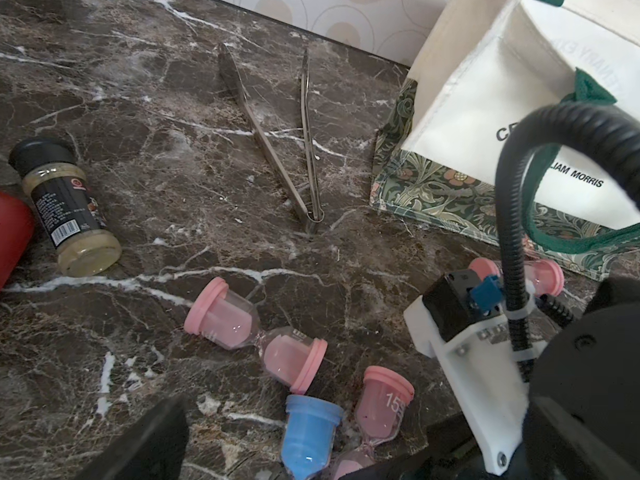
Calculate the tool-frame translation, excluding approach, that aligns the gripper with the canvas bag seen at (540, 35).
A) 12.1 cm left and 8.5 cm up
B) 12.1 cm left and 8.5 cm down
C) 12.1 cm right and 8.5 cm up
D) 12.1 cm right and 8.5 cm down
C
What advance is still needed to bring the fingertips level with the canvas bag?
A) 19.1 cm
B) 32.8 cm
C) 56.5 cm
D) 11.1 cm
A
